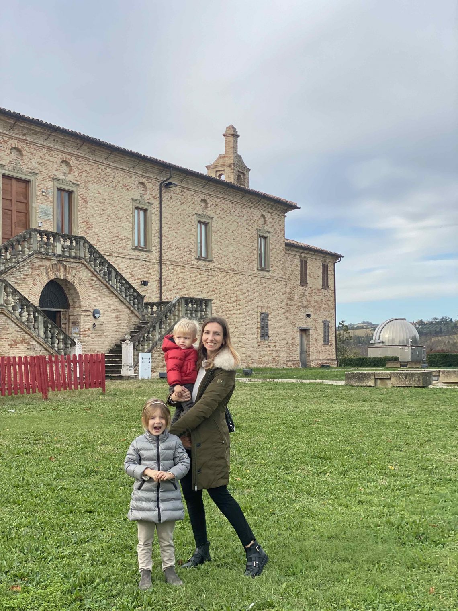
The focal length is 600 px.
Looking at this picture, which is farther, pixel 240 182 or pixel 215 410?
pixel 240 182

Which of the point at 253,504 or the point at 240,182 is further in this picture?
the point at 240,182

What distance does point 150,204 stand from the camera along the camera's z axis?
28016mm

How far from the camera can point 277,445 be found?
8812 millimetres

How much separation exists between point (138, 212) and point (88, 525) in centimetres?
2339

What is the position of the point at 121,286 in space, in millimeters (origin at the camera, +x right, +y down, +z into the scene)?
(-4475, -792, 24891)

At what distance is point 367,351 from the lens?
44.6 metres

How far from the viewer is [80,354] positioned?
53.7 ft

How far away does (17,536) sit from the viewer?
5.01 metres

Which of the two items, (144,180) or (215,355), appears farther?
(144,180)

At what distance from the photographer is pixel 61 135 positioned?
23781 millimetres

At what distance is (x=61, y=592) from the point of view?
4.02 meters

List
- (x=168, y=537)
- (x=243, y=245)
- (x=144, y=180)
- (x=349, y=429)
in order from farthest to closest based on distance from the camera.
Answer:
(x=243, y=245), (x=144, y=180), (x=349, y=429), (x=168, y=537)

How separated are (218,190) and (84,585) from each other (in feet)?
94.5

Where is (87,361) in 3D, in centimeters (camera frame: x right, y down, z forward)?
(-379, 150, 1608)

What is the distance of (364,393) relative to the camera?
17.0 meters

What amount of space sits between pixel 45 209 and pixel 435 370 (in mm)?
16176

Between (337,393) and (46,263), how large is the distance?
38.5 ft

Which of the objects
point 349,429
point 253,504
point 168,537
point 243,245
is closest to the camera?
point 168,537

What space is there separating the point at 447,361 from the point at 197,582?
126ft

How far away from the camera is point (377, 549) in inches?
183

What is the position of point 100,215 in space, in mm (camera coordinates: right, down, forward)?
(-5482, -3835, 25625)

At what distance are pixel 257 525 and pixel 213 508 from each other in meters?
0.77
